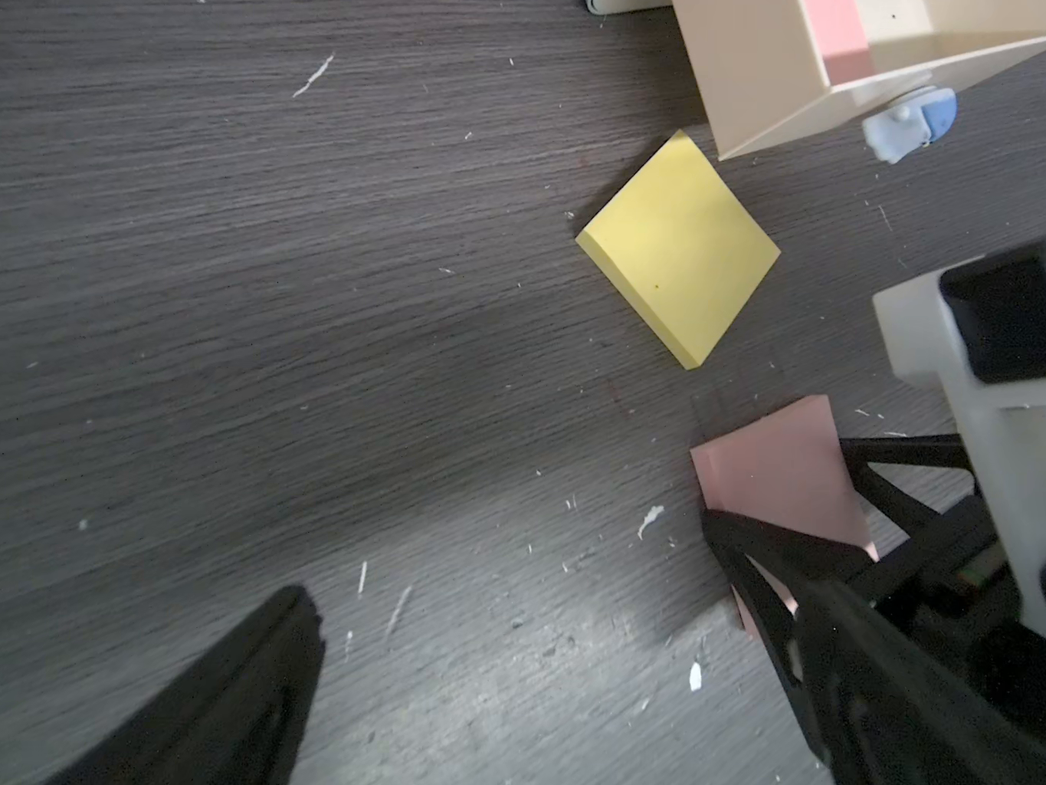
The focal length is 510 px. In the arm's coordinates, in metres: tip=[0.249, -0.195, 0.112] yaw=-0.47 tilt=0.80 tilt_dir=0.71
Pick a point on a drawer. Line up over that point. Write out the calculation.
Drawer: at (739, 41)
Where the gripper would land: (448, 547)
Offset right in the image ≈ 0.079 m
Offset up in the image ≈ 0.159 m
Image right, in the arm's axes = (cos(yaw), sin(yaw)) = (cos(-0.47), sin(-0.47)) = (0.892, -0.453)
Image up, in the arm's axes = (-sin(yaw), cos(yaw)) = (0.453, 0.892)
Move = offset right * image right + offset up * image up = 0.079 * (0.892, -0.453) + 0.159 * (0.453, 0.892) = (0.142, 0.106) m
Target = tip + move = (0.249, -0.195) + (0.142, 0.106) = (0.391, -0.089) m
Distance to move = sqrt(0.142^2 + 0.106^2) = 0.177 m
Lined up before the move (within 0.02 m)? 0.177 >= 0.02, so no
